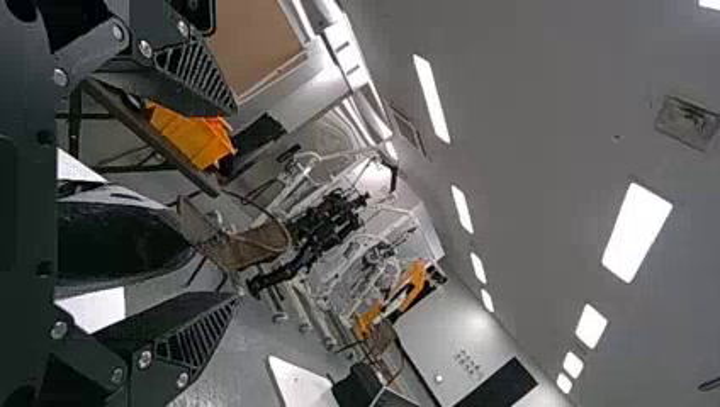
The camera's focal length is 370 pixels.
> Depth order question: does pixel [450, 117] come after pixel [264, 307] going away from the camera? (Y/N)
Y
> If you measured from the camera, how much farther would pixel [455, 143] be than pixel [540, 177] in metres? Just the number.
1.24
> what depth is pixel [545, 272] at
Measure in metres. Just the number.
4.69
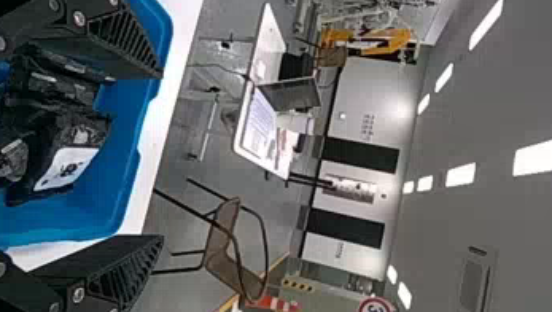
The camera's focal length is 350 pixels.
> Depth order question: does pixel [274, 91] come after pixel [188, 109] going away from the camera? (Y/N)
N
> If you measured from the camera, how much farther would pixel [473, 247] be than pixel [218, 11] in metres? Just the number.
1.46
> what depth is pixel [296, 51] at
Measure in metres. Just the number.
4.89
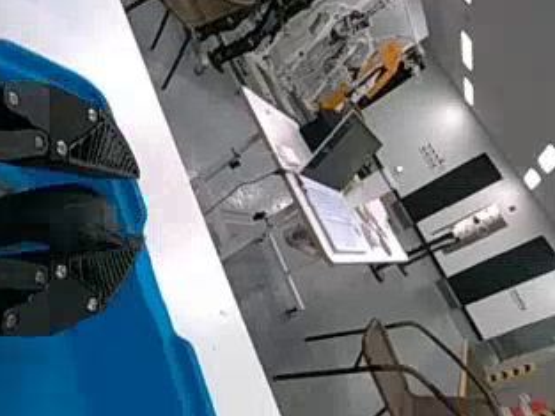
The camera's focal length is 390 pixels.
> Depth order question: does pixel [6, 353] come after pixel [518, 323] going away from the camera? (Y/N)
N
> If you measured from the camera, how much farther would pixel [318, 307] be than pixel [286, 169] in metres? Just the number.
1.55
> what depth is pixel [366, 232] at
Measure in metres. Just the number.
1.46
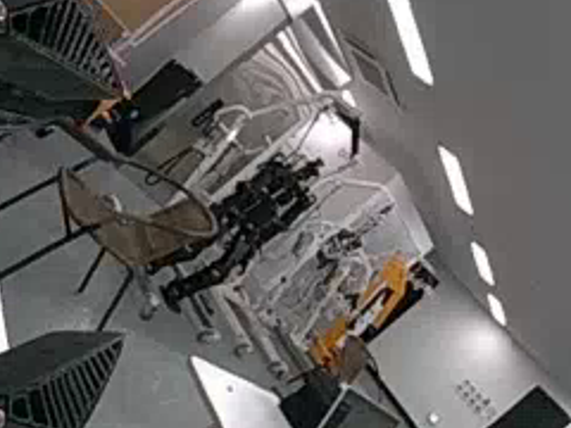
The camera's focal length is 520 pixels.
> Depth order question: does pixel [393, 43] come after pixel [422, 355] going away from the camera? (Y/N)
N
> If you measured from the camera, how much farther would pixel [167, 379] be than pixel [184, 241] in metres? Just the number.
0.55
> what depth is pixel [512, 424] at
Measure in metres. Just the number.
7.54
